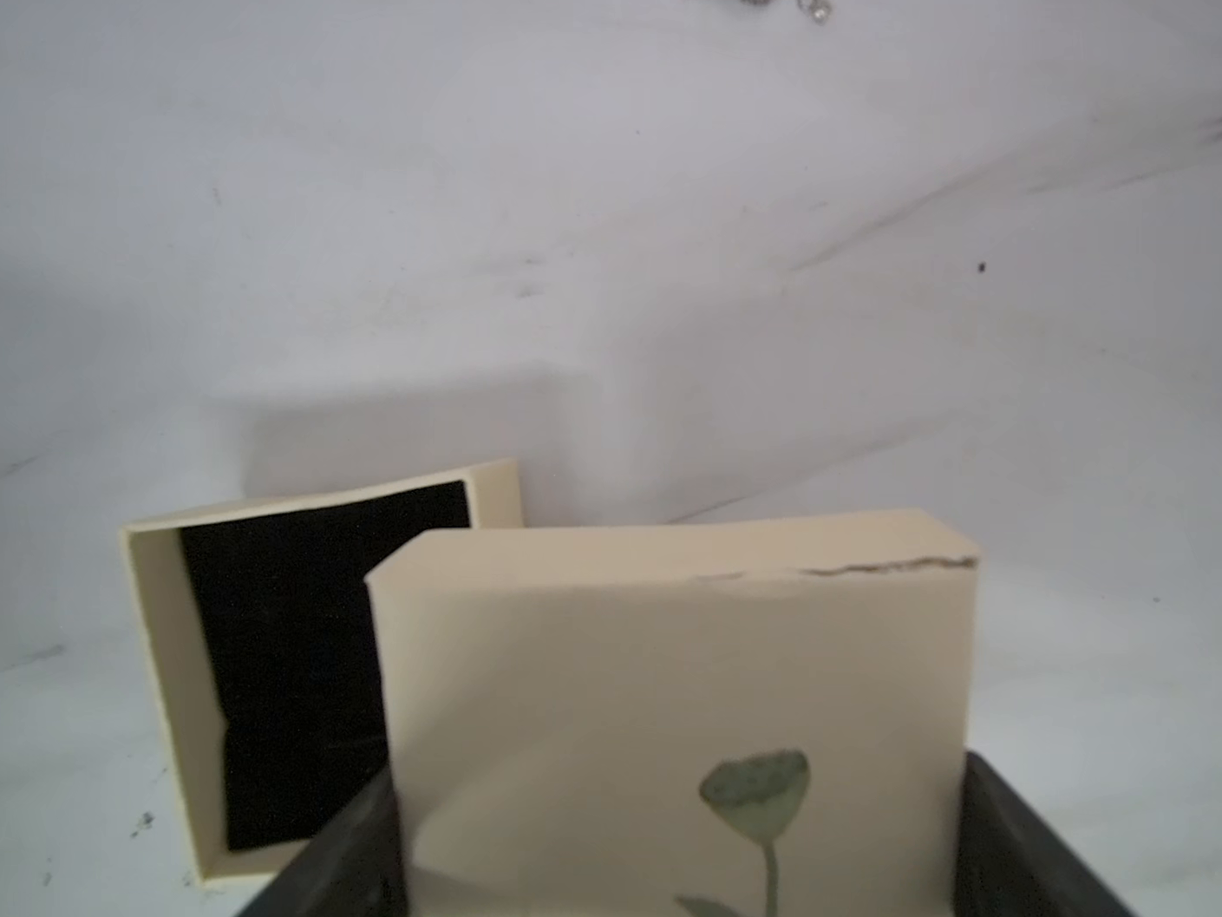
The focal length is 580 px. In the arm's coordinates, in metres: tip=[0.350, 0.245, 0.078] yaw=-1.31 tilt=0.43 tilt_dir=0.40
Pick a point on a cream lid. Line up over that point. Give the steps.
Cream lid: pixel (663, 679)
Going straight down, the gripper lands at: (669, 807)
Offset right in the picture ≈ 0.000 m
Offset up in the picture ≈ 0.025 m
Picture right, in the arm's axes = (cos(yaw), sin(yaw)) = (cos(-1.31), sin(-1.31)) = (0.258, -0.966)
Picture up, in the arm's axes = (-sin(yaw), cos(yaw)) = (0.966, 0.258)
Move = offset right * picture right + offset up * picture up = 0.000 * (0.258, -0.966) + 0.025 * (0.966, 0.258) = (0.024, 0.006) m
Target = tip + move = (0.350, 0.245) + (0.024, 0.006) = (0.374, 0.251) m
Distance to move = sqrt(0.024^2 + 0.006^2) = 0.025 m
Lined up before the move (within 0.02 m)? 0.025 >= 0.02, so no
